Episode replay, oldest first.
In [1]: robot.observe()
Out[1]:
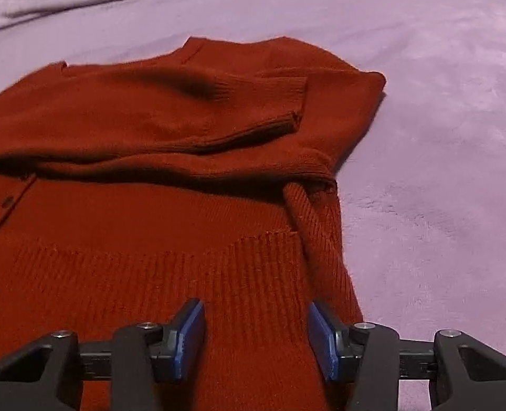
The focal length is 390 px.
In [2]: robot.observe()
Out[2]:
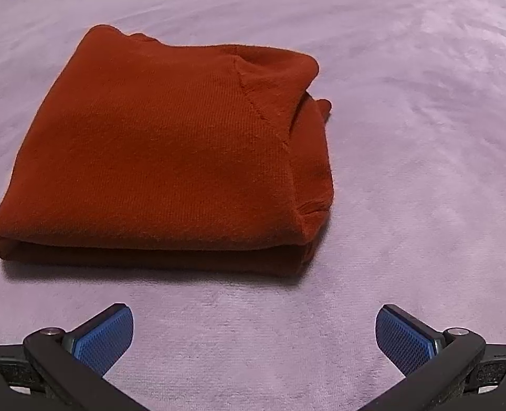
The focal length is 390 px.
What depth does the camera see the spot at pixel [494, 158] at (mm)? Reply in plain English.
About 294 mm.

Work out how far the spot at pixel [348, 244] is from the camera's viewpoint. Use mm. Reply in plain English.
Approximately 252 mm.

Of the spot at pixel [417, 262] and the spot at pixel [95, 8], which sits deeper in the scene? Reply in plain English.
The spot at pixel [95, 8] is farther.

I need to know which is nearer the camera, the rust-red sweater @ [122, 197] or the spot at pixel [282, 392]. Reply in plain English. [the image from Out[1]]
Should be the spot at pixel [282, 392].

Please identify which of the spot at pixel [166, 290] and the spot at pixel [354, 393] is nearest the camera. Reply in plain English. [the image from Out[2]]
The spot at pixel [354, 393].

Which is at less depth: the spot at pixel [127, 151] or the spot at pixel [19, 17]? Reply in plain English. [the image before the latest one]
The spot at pixel [127, 151] is closest.

